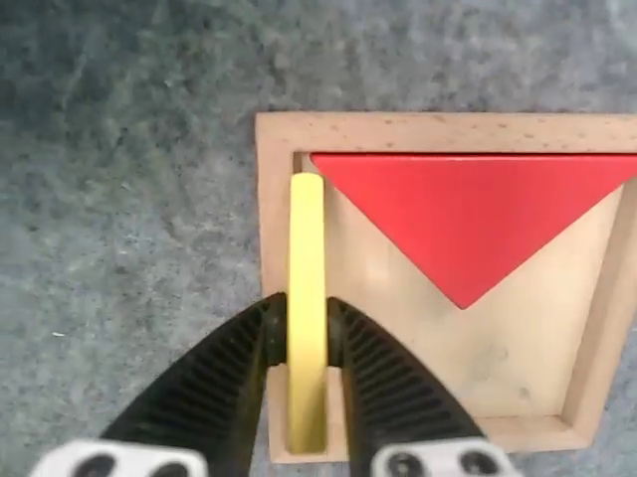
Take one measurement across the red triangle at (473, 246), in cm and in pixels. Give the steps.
Physical size: about 4.7 cm
Opposite edges: (473, 154), (473, 302)
Size in the image = 302 - 154 = 148 px
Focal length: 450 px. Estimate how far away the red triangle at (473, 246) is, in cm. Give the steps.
Depth = focal length * physical size / size in the image = 450 * 4.7 / 148 = 14.3 cm
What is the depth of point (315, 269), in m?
0.117
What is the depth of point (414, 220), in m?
0.133
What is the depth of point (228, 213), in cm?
13.4
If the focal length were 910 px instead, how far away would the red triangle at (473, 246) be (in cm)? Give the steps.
Depth = focal length * physical size / size in the image = 910 * 4.7 / 148 = 28.9 cm
